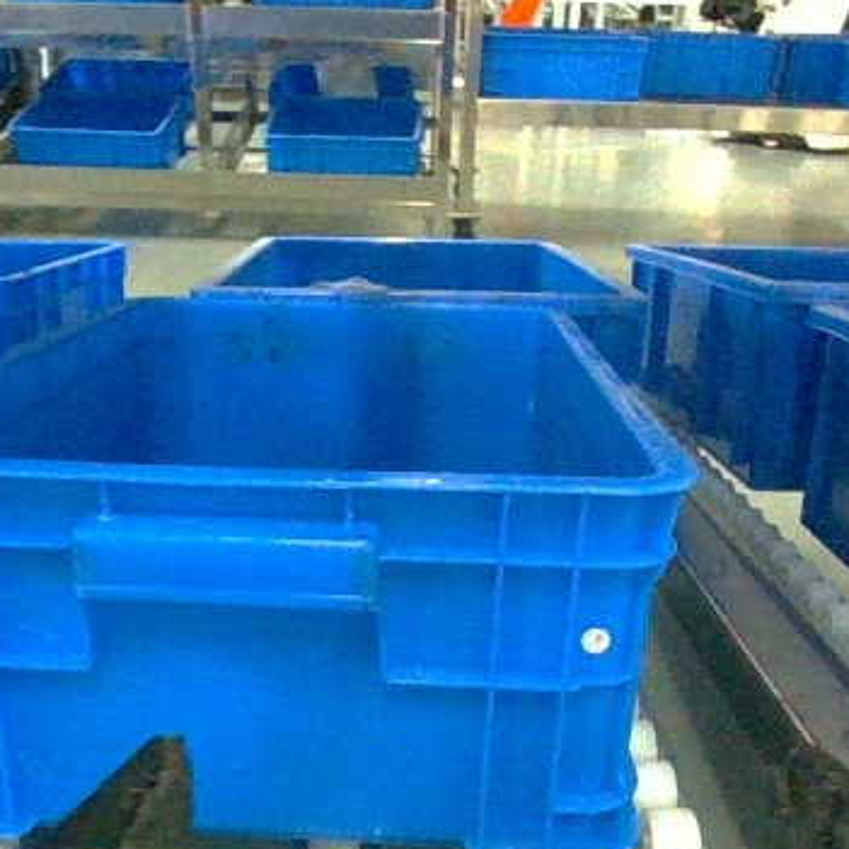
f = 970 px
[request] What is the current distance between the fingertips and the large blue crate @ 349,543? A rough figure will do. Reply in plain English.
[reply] The large blue crate @ 349,543 sits 219 millimeters from the gripper's fingertips.
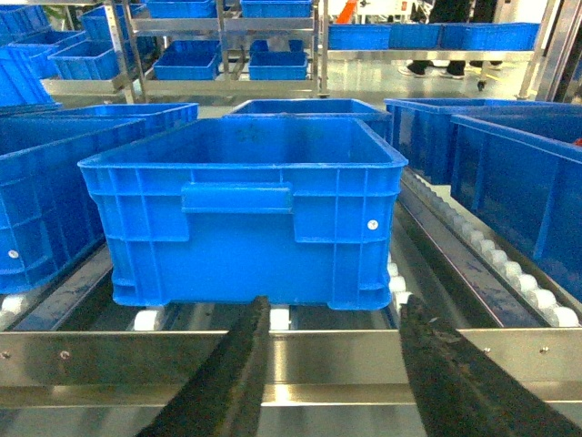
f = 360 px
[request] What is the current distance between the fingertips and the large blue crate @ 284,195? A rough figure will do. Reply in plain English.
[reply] The large blue crate @ 284,195 sits 234 millimeters from the gripper's fingertips.
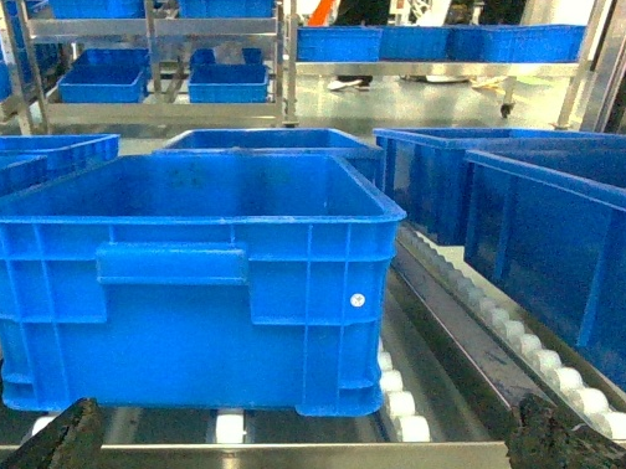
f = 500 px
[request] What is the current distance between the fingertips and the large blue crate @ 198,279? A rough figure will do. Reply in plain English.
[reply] The large blue crate @ 198,279 sits 241 millimeters from the gripper's fingertips.
